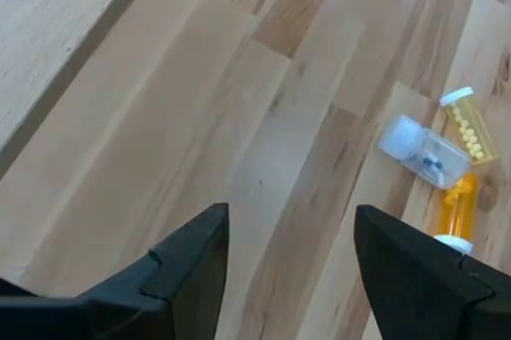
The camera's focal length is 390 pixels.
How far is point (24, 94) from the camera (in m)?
0.130
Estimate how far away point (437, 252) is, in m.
0.075
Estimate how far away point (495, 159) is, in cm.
33.6
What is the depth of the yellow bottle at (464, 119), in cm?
33.4
